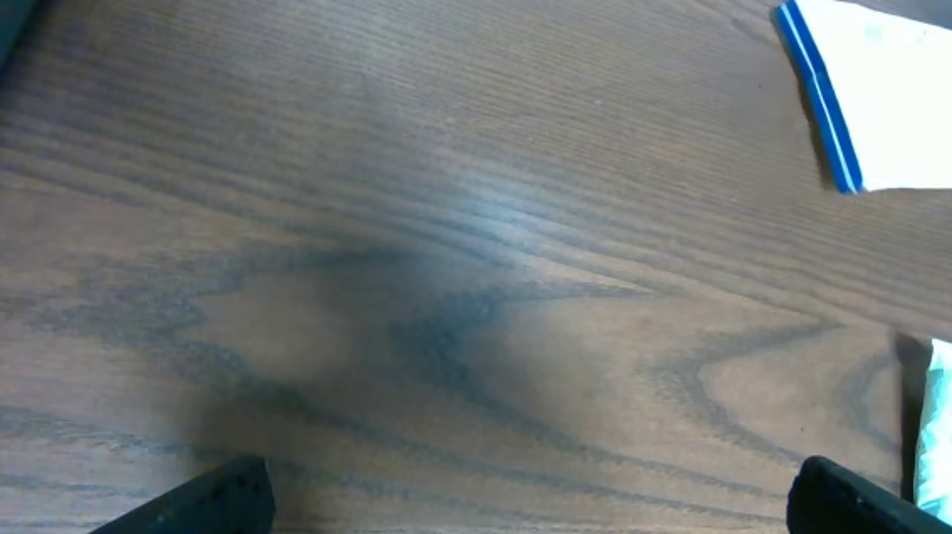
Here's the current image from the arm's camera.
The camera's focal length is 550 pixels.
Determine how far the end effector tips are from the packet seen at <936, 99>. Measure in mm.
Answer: Estimated at 379mm.
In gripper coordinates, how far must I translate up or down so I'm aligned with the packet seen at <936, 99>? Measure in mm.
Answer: Move 33mm up.
